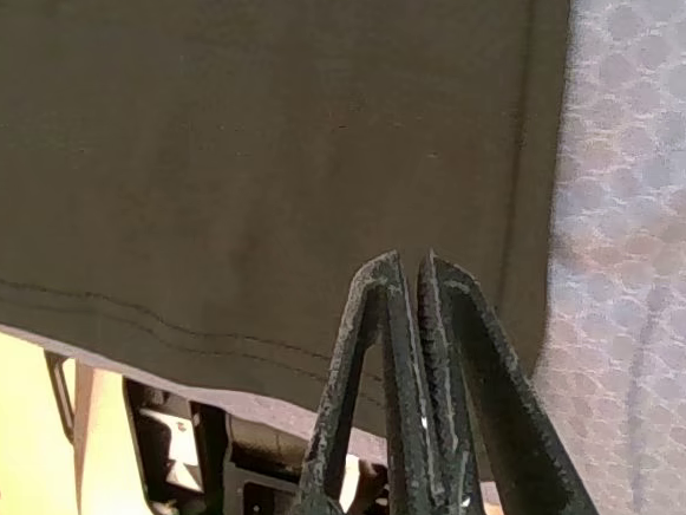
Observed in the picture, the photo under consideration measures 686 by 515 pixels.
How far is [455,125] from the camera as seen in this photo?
178 mm

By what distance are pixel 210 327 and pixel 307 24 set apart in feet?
0.315

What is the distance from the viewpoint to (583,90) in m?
0.167

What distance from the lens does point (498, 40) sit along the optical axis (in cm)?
16.6

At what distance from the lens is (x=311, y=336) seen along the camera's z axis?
218 mm

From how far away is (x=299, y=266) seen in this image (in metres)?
0.209

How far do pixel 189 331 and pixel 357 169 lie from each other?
0.258 feet

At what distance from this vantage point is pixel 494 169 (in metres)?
0.180

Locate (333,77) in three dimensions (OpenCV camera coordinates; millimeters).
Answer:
(-2, -43, 182)

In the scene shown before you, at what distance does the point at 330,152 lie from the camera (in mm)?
192

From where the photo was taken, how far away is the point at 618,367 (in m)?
0.193

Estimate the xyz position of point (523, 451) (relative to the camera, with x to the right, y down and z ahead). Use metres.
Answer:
(0.022, 0.023, 0.090)

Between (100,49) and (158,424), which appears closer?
(100,49)

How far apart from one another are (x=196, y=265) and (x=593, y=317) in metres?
0.111

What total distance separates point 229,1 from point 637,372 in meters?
0.136

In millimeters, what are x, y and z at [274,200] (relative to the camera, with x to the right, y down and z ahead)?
(-18, -15, 203)

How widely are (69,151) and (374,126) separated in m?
0.095

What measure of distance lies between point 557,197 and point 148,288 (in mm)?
124

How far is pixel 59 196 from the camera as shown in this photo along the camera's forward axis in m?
0.231

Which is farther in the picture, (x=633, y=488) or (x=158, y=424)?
(x=158, y=424)
